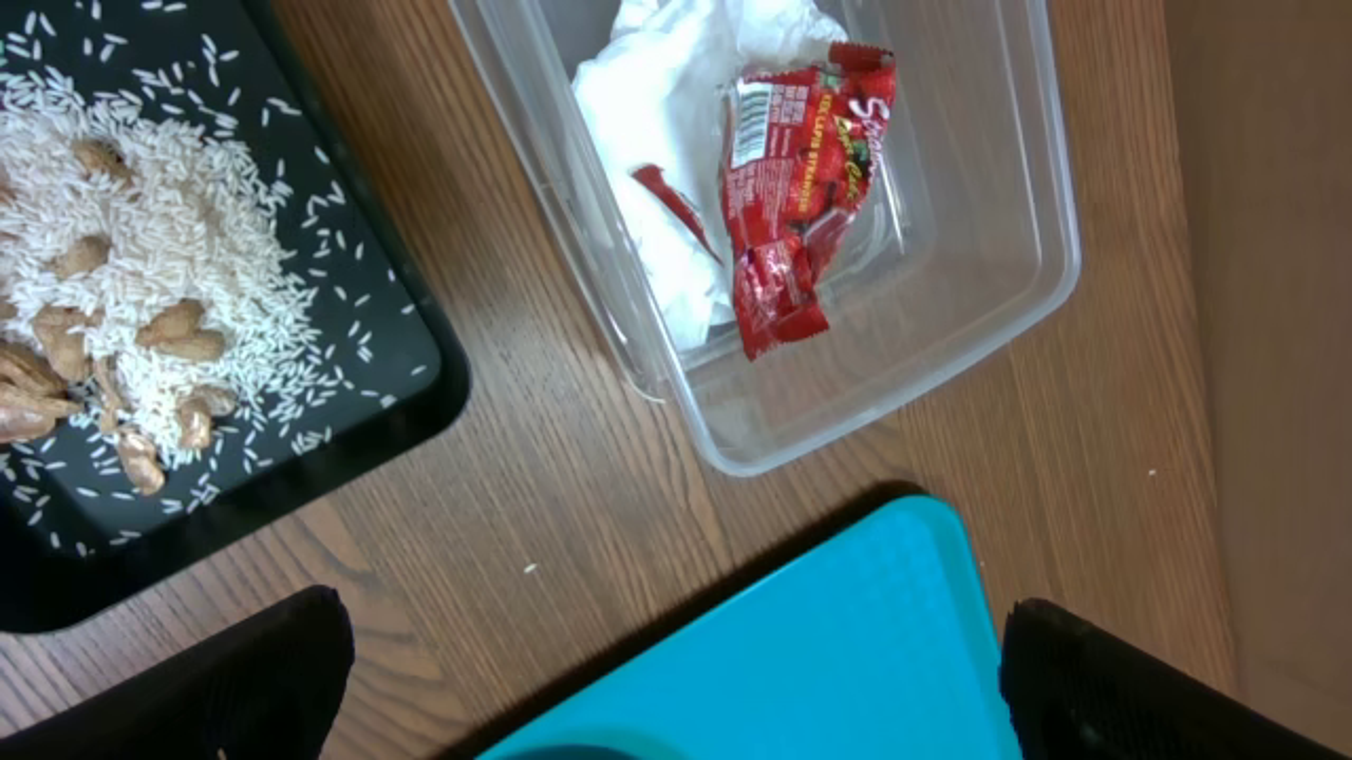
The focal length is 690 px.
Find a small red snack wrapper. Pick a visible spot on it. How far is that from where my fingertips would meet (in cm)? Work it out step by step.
Where the fingertips would meet: at (672, 625), depth ≈ 9.5 cm
Small red snack wrapper: at (810, 115), depth ≈ 26.7 cm
Forward = object depth - fingertip depth = 26.7 - 9.5 = 17.2 cm
Right of the fingertips ≈ 5.2 cm
Down from the fingertips ≈ -13.8 cm
Straight-line distance = √(forward² + right² + down²) = √(17.2² + 5.2² + (-13.8)²) = 22.7 cm
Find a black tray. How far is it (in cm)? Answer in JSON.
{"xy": [129, 541], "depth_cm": 27.4}
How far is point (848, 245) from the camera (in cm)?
36.2
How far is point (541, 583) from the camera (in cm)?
34.5
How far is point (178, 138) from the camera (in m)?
0.25
